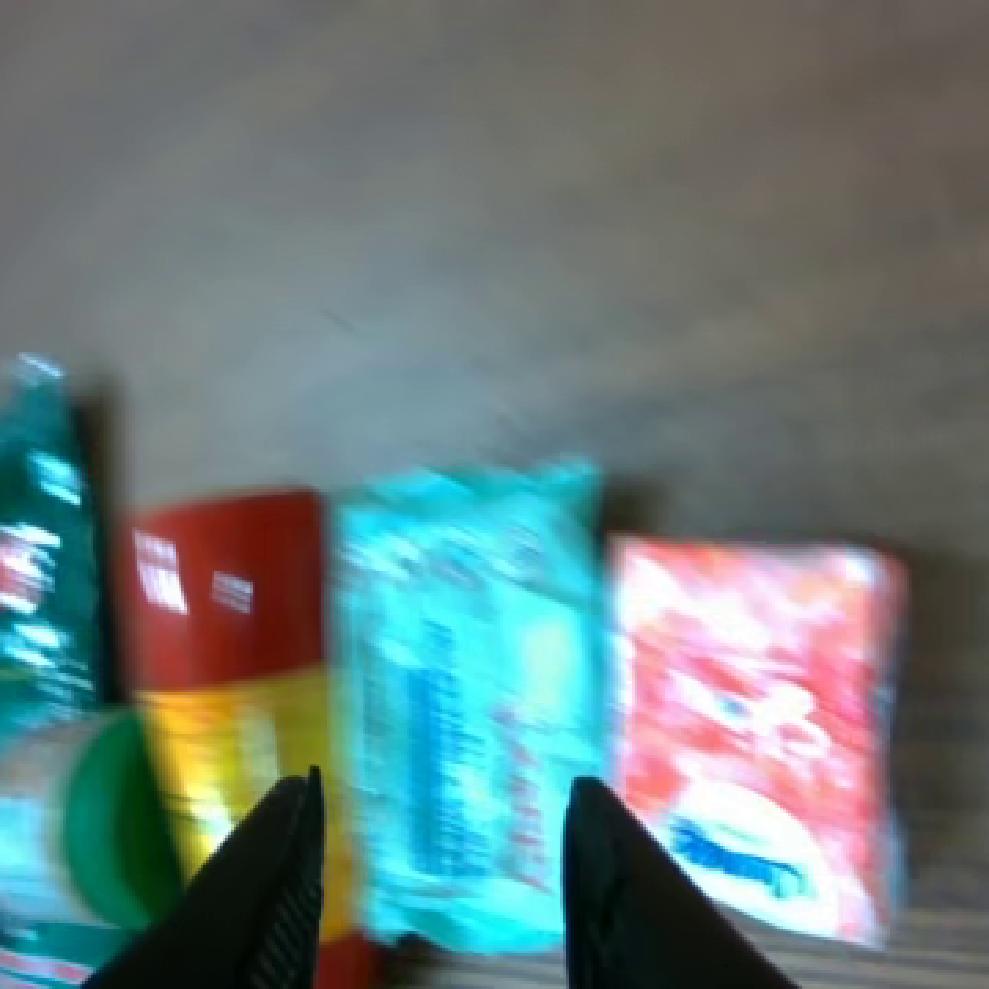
Which direction, left or right, is a sideways-moving arm going if it passes over the red packet at pixel column 754, row 622 before the green lid?
=> Left.
The arm nudges the green lid directly toward the red packet at pixel column 754, row 622. In which image direction does the green lid move, left or right?
=> Right.
If you scatter-plot the objects' pixel coordinates on matplotlib's default y-up axes without inverting them, which of the red packet at pixel column 754, row 622 or the green lid is plotted higher?
=> The green lid.
Suppose you tipped the photo onto its side so its top edge faced right. Which of the red packet at pixel column 754, row 622 or the green lid would sit nearer the left edge?
=> The green lid.
